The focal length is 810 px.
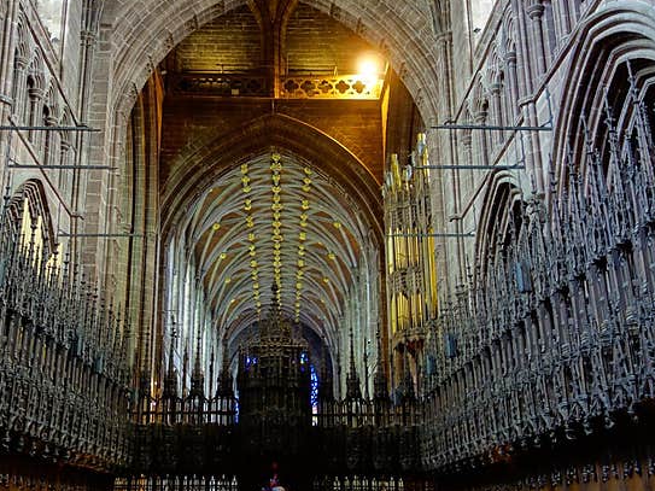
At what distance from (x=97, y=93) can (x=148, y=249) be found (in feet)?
24.7

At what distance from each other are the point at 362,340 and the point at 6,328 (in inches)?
915

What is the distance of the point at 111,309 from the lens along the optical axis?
16.0m

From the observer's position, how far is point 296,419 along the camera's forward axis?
55.2 feet

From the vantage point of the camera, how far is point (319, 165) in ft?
88.4

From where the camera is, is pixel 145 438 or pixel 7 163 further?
pixel 145 438

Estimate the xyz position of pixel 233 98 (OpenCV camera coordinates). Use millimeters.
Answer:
(-3071, -4775, 26285)

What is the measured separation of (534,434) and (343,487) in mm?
7282

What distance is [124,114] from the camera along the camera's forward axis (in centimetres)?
1884

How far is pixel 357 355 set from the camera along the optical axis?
3448 cm

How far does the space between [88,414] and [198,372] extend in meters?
4.33

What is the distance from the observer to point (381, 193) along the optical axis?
26274 mm

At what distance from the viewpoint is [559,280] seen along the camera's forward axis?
957 cm

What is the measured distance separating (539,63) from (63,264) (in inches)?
337

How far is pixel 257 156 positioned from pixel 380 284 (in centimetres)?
591

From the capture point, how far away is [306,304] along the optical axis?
160ft

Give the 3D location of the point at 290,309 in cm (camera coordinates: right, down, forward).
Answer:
(-236, 400, 5036)

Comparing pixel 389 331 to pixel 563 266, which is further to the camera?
pixel 389 331

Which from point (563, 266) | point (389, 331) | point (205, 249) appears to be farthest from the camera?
point (205, 249)

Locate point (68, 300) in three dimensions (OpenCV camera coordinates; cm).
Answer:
(-416, 89, 1270)

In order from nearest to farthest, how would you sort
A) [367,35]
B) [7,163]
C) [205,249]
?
[7,163]
[367,35]
[205,249]

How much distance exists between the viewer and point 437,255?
1846 cm

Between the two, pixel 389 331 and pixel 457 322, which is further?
pixel 389 331
